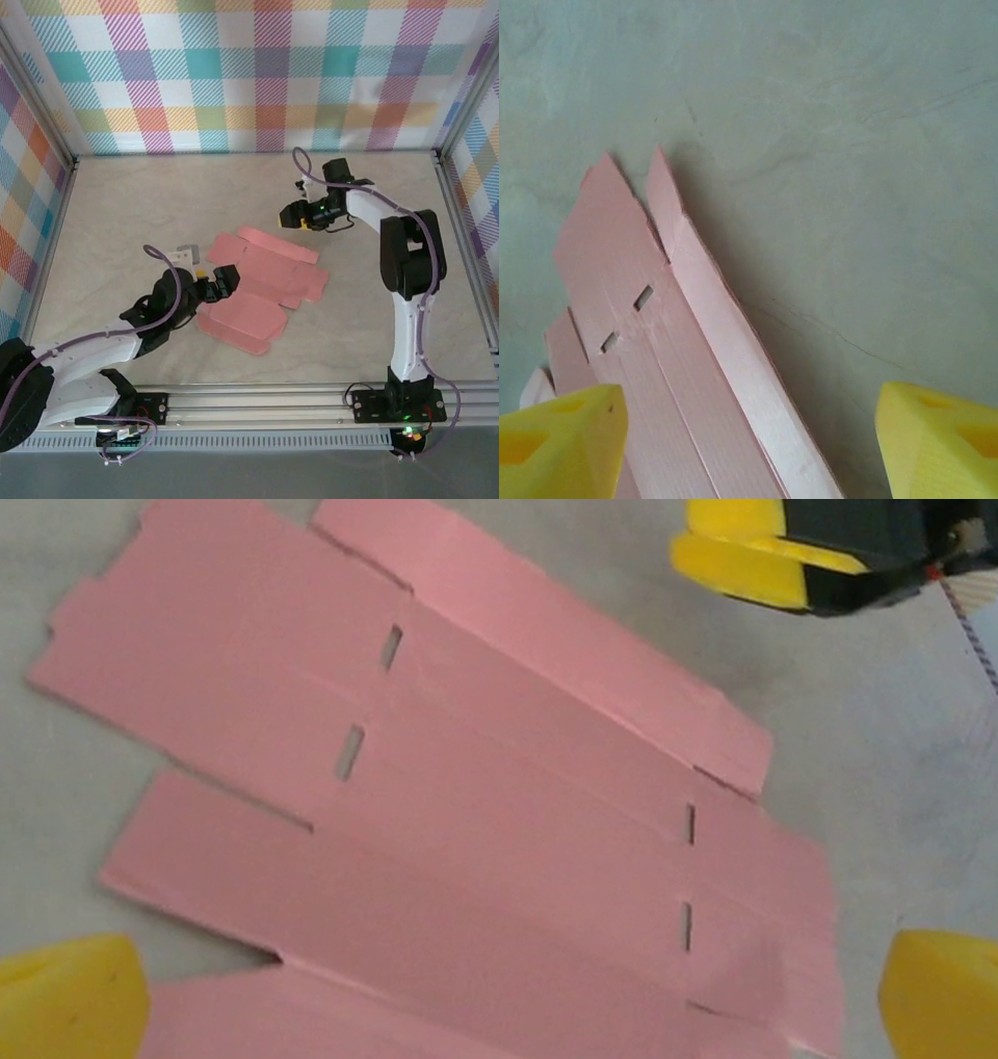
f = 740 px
- gripper lateral delta to the paper box @ (479, 805): 0.9 cm to the left
- end effector approach distance the paper box @ (479, 805): 14.0 cm
